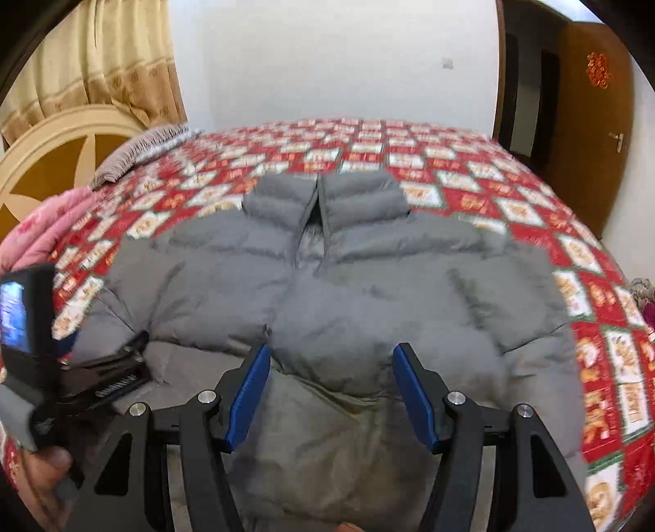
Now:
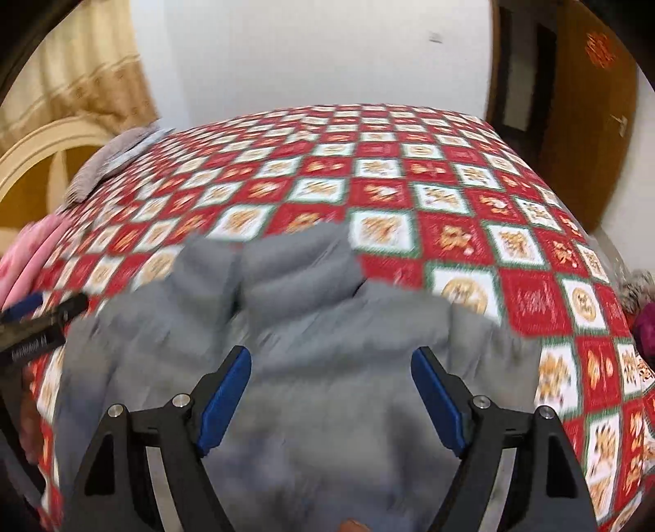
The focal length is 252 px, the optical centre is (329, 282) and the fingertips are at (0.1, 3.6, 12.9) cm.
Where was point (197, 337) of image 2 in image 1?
[275, 238]
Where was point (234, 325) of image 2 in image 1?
[306, 235]
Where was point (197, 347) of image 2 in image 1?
[274, 245]
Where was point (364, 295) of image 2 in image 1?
[414, 215]
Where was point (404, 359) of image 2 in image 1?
[451, 249]
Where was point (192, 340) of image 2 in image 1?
[269, 240]
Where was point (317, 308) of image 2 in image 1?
[377, 220]
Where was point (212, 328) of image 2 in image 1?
[290, 232]
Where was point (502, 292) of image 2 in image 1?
[512, 233]
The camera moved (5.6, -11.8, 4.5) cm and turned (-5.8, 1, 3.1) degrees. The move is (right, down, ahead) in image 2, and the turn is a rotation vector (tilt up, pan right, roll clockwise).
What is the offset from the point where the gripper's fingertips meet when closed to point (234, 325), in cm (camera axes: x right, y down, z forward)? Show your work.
Same point in image 1: (306, 235)
Lens distortion: small
With the camera's turn undone = (306, 235) rotated by (5.8, -1, -3.1) degrees = (298, 209)
Shift in y = 209 - 325 = -116 px
Pixels from centre = 209 - 282 = -73 px
Depth = (focal length * move down - pixels from centre * move ahead) / shift = (252 * (-11.8) - (-73) * 4.5) / (-116) = (-2973.6 - (-328.5)) / (-116) = -2645.1 / (-116) = 22.8 cm
Right of the camera ~ -9.1 cm
Down from the camera ~ 4.1 cm
Offset = (right, down, depth) - fingertips = (-9.1, 4.1, 22.8) - (0.1, 3.6, 12.9) = (-9.2, 0.5, 9.9) cm
Between the fingers? no
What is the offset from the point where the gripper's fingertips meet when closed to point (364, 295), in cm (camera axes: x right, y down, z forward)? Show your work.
Same point in image 1: (414, 215)
Lens distortion: small
With the camera's turn undone = (414, 215) rotated by (5.8, -1, -3.1) degrees = (407, 183)
Shift in y = 183 - 295 = -112 px
Pixels from centre = 183 - 282 = -99 px
Depth = (focal length * move down - pixels from centre * move ahead) / shift = (252 * (-11.8) - (-99) * 4.5) / (-112) = (-2973.6 - (-445.5)) / (-112) = -2528.1 / (-112) = 22.6 cm
Right of the camera = (x - centre x) * depth / focal length = (364 - 329) * 22.6 / 252 = 3.1 cm
Down from the camera = (y - centre y) * depth / focal length = (295 - 282) * 22.6 / 252 = 1.2 cm
Offset = (right, down, depth) - fingertips = (3.1, 1.2, 22.6) - (0.1, 3.6, 12.9) = (3.0, -2.4, 9.7) cm
Between the fingers? no
